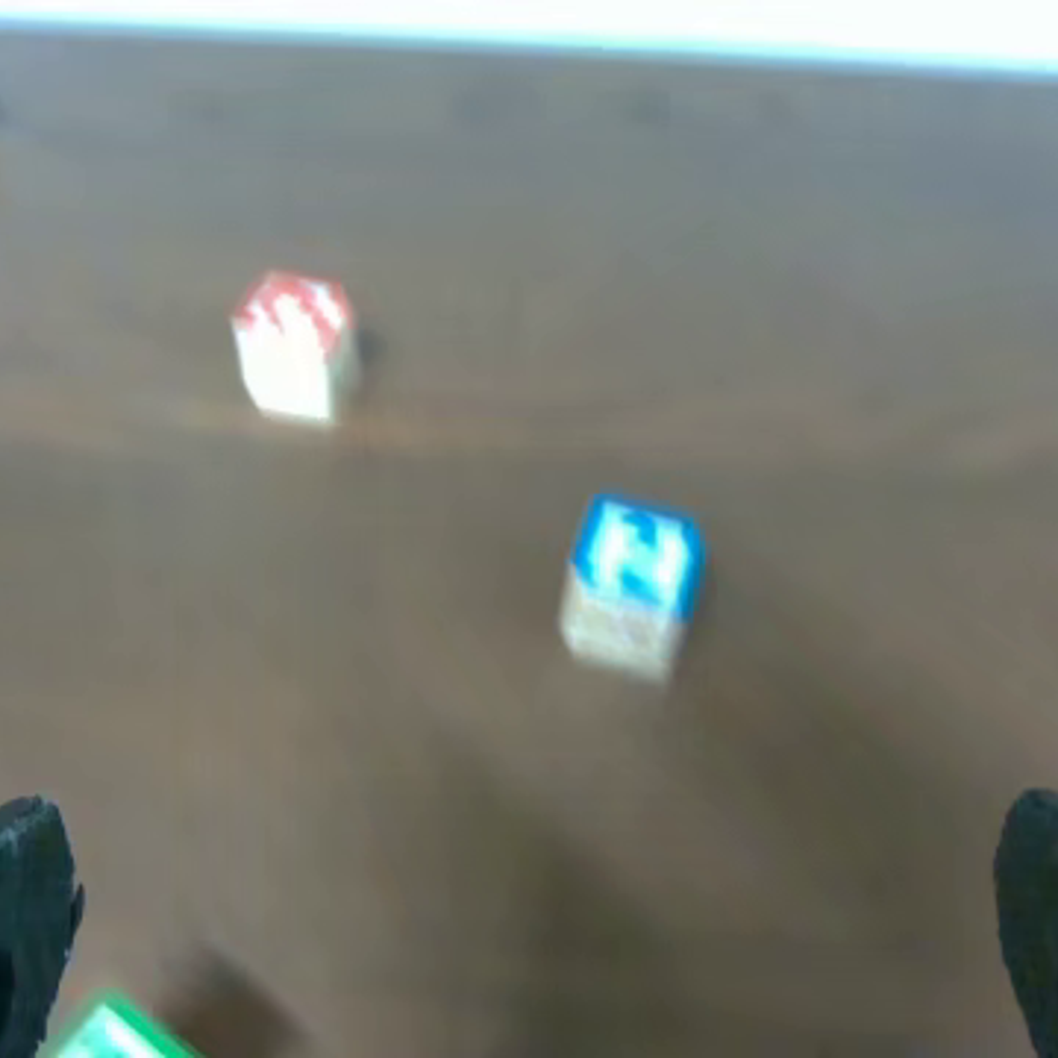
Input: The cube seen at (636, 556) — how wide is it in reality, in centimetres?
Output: 3.3cm
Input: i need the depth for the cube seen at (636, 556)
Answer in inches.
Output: 10.0in
